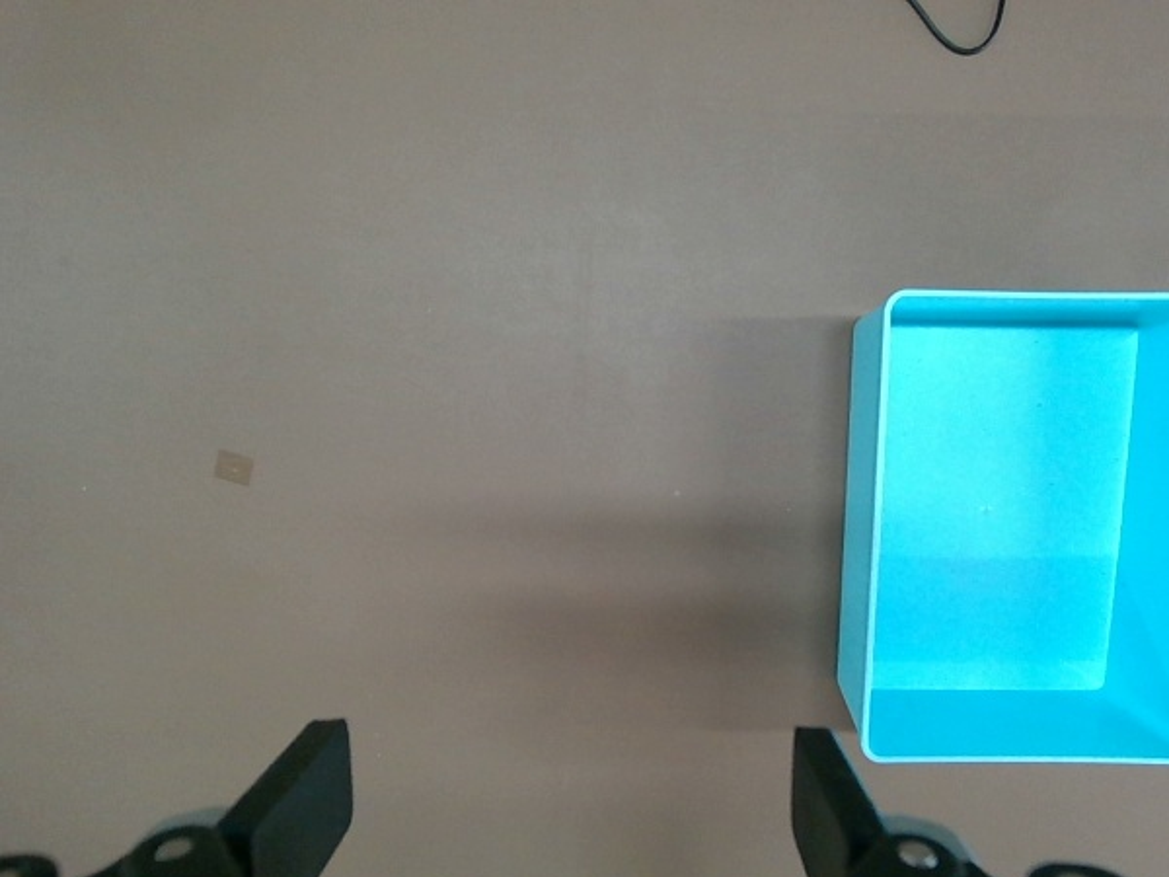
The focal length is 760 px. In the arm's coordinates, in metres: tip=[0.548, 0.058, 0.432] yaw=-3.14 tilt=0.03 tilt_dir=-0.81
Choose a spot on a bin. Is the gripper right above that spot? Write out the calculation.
Bin: pixel (860, 509)
Spot straight below the gripper: (620, 493)
Offset right in the picture ≈ 0.175 m
Offset up in the picture ≈ -0.006 m
Picture right, in the arm's axes = (cos(yaw), sin(yaw)) = (cos(-3.14), sin(-3.14)) = (-1.000, -0.002)
Picture up, in the arm's axes = (-sin(yaw), cos(yaw)) = (0.002, -1.000)
Move = offset right * picture right + offset up * picture up = 0.175 * (-1.000, -0.002) + (-0.006) * (0.002, -1.000) = (-0.175, 0.006) m
New position = tip + move = (0.548, 0.058) + (-0.175, 0.006) = (0.373, 0.064) m
Length of the move = sqrt((-0.175)^2 + 0.006^2) = 0.175 m
Lined up (within 0.02 m)? 0.175 >= 0.02, so no
